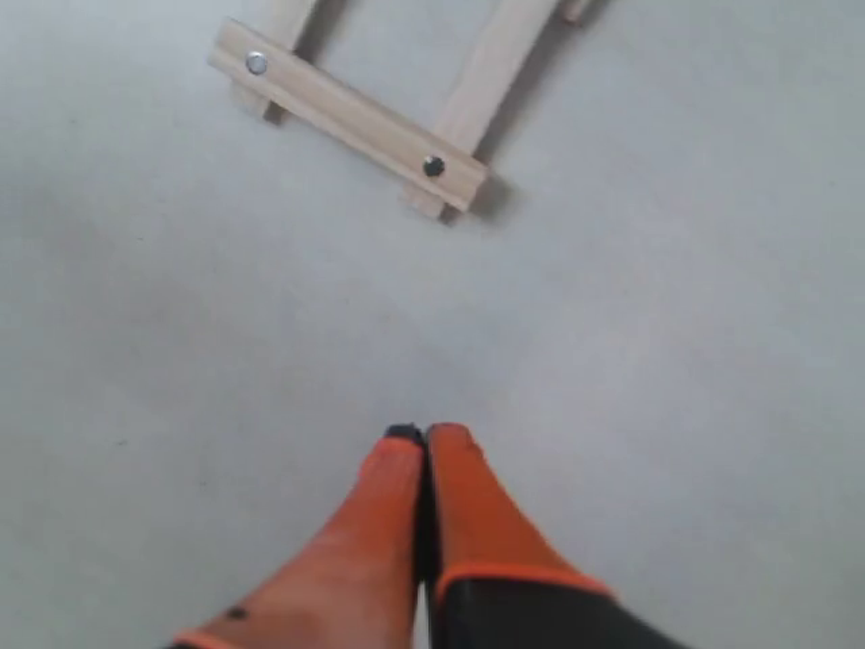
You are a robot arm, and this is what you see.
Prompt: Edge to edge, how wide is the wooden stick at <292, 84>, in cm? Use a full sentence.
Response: The width of the wooden stick at <292, 84> is 1.8 centimeters.

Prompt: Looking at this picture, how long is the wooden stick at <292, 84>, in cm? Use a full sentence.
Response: The real-world length of the wooden stick at <292, 84> comes to approximately 11.4 centimeters.

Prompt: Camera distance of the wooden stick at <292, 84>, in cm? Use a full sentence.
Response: The scene depth at the wooden stick at <292, 84> is 25.4 centimeters.

